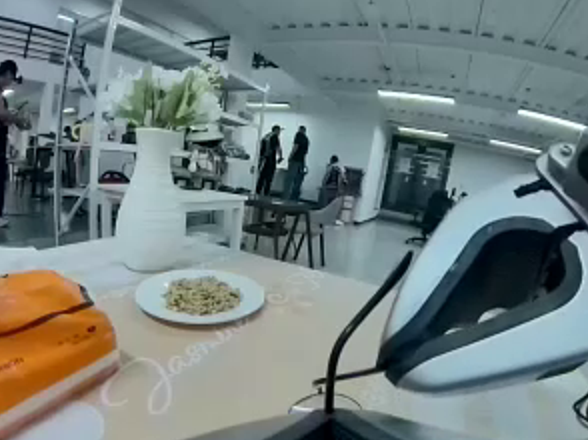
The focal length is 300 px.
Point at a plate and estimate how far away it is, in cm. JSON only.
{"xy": [151, 297], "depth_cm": 31.3}
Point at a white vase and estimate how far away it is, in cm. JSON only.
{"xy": [147, 229], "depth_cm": 38.0}
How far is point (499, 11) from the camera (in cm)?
221.5
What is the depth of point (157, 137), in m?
0.360
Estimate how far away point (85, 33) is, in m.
1.467
